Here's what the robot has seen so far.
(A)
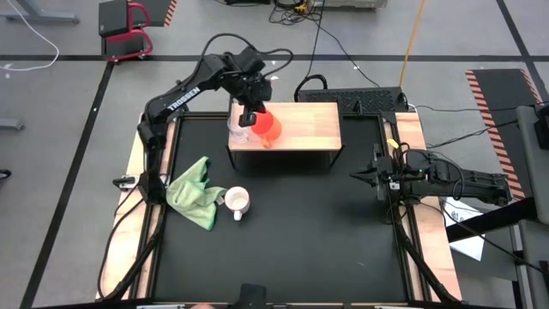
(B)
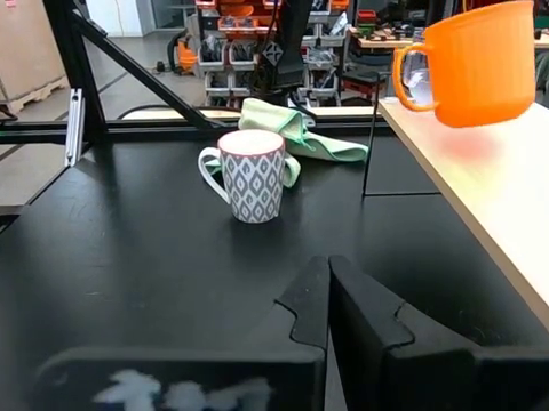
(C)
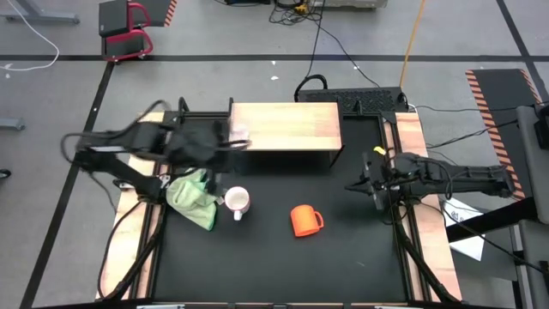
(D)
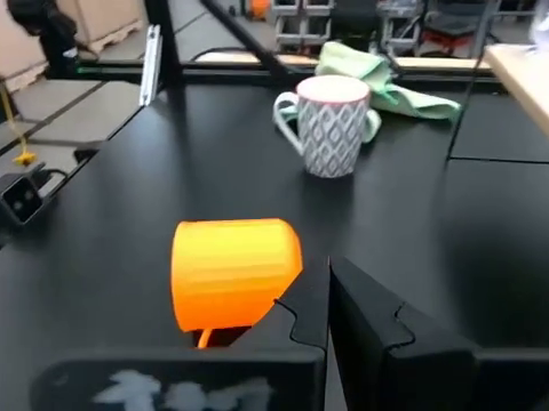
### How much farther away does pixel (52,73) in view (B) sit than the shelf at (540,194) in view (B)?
Close to 372.2 cm.

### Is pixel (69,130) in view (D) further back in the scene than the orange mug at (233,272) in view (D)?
yes

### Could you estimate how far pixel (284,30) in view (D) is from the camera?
Pixel (284,30) in view (D) sits about 227.8 cm away.

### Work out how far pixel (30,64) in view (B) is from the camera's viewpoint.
Its depth is about 378.5 cm.

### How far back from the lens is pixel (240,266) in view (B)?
It's about 42.8 cm away.

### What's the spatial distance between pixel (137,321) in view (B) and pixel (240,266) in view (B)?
~12.2 cm

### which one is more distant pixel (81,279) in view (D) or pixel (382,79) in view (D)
Pixel (382,79) in view (D) is deeper.

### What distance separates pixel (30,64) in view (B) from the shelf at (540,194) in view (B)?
Just about 462.3 cm.

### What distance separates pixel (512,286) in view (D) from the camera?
Maybe 32.6 cm.

